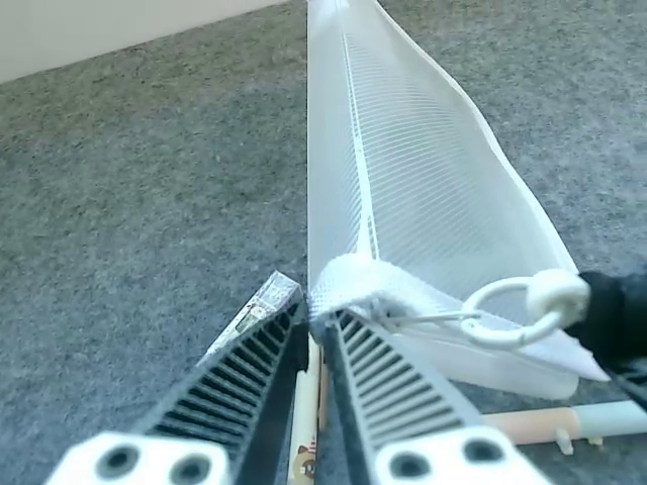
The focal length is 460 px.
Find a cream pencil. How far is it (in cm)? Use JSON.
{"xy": [304, 425], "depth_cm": 20.4}
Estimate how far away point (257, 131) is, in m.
0.33
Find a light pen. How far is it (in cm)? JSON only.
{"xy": [566, 418], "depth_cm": 19.1}
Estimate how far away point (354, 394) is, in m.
0.10
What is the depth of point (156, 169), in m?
0.32
